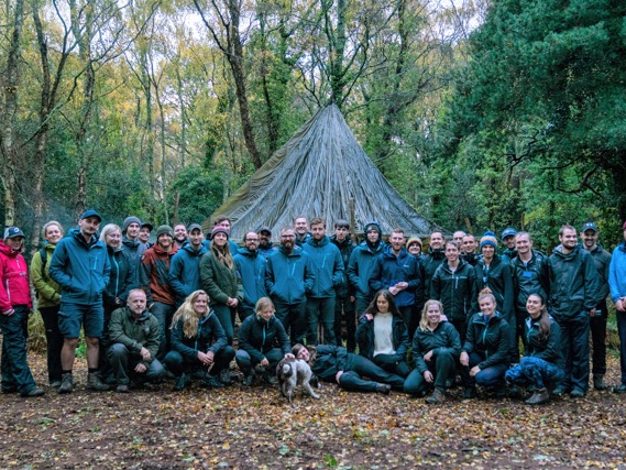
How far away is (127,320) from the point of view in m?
5.91

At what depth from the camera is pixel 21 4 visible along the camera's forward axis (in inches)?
496

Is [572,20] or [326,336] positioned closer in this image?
[326,336]

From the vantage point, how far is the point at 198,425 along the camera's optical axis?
15.6 ft

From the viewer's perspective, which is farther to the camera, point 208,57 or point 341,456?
point 208,57

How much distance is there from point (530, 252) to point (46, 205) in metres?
15.9

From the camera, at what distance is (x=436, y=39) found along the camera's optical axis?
2410cm

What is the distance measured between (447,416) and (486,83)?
9.28 metres

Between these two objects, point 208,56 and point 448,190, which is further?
point 208,56

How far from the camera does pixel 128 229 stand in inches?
255

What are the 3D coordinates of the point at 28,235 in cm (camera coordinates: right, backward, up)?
(-922, -1783, 0)

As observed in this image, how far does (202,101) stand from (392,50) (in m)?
12.8

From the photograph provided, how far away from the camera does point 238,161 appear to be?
1098 inches

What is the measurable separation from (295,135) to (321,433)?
9.52 metres

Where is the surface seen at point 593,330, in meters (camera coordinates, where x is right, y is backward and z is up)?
(3.22, -6.21, -1.10)

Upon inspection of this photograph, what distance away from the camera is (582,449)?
166 inches

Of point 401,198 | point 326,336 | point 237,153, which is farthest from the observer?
point 237,153

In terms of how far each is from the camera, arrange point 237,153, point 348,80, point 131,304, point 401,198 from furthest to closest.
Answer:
1. point 237,153
2. point 348,80
3. point 401,198
4. point 131,304

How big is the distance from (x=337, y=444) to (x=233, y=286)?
2668mm

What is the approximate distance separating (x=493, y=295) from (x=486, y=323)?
0.31 m

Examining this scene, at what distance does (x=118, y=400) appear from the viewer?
18.2ft

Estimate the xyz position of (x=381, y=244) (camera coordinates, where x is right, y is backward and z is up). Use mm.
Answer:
(880, -7029, -127)

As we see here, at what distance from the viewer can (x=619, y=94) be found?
10160mm
